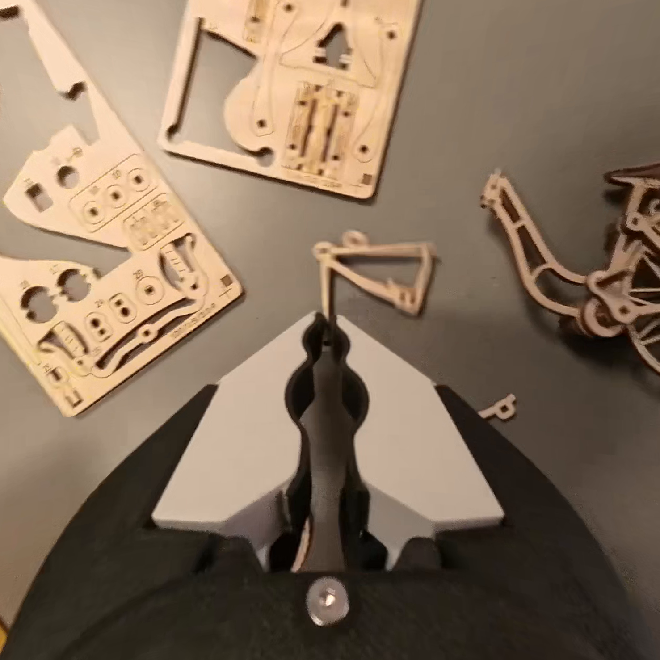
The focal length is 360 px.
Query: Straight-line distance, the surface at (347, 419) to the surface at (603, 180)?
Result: Going straight from the surface at (347, 419) to the surface at (603, 180) covers 150 millimeters.
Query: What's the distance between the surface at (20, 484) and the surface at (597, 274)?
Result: The surface at (20, 484) and the surface at (597, 274) sit about 243 millimeters from each other.
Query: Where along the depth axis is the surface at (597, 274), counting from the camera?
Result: The range from the camera to the surface at (597, 274) is 130 millimeters.
